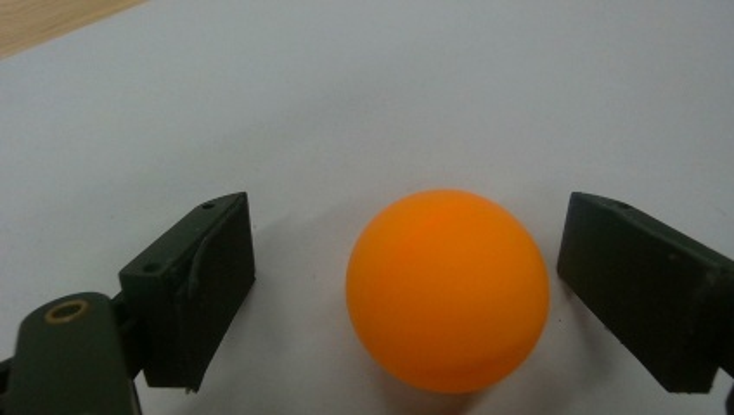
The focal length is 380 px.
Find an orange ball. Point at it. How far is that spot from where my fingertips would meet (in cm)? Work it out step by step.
Where the fingertips would meet: pixel (400, 214), depth ~ 11.2 cm
Orange ball: pixel (447, 277), depth ~ 6.8 cm
Ahead = object depth - fingertip depth = 6.8 - 11.2 = -4.4 cm
Right of the fingertips ~ 0.5 cm
Down from the fingertips ~ 1.1 cm
Distance = sqrt(ahead**2 + right**2 + down**2) = sqrt((-4.4)**2 + 0.5**2 + 1.1**2) = 4.6 cm
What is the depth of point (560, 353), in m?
0.092
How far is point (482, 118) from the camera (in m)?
0.125
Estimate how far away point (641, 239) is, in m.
0.067
